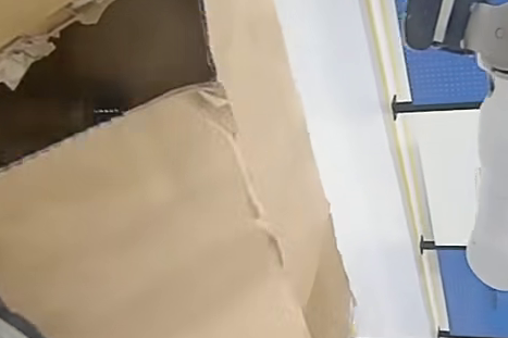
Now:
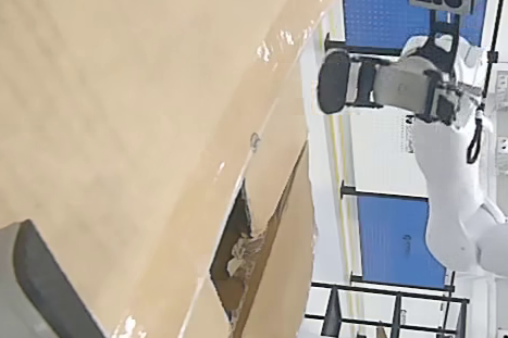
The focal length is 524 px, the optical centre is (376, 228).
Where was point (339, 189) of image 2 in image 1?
[419, 244]
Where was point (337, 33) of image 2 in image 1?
[403, 94]
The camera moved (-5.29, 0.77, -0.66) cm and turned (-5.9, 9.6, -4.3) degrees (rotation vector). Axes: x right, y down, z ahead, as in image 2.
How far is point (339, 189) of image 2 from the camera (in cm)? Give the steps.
In image 1: (419, 244)
Lens distortion: small
With the camera's turn undone = (419, 244) rotated by (5.9, -9.6, 4.3) degrees = (332, 190)
Disparity in x = 332 - 339 = -7 px, too small to triangulate
Depth ~ 414.8 cm
